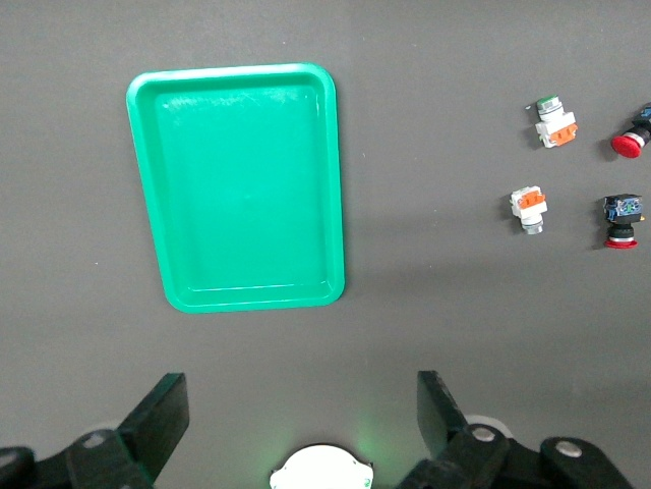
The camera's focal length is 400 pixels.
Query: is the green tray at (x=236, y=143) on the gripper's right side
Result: No.
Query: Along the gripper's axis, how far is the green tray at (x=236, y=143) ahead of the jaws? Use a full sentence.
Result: The fingertips would draw level with the green tray at (x=236, y=143) after a forward move of 15.2 in.
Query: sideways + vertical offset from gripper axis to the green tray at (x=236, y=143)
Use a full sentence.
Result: To center the green tray at (x=236, y=143) on the tool axis, the gripper moves 4.5 in to the left and 6.8 in up.
